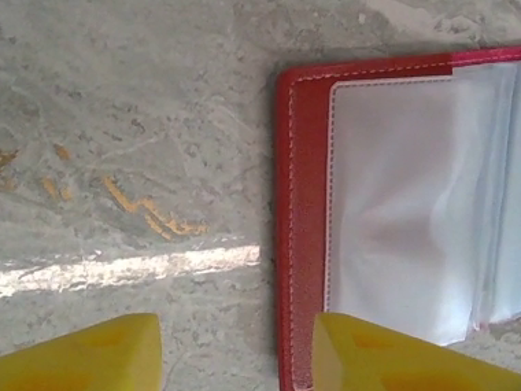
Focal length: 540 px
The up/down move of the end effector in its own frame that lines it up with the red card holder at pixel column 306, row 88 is 2 centimetres up.
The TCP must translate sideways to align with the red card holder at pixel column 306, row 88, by 2 centimetres right.
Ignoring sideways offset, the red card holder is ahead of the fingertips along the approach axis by 7 centimetres.
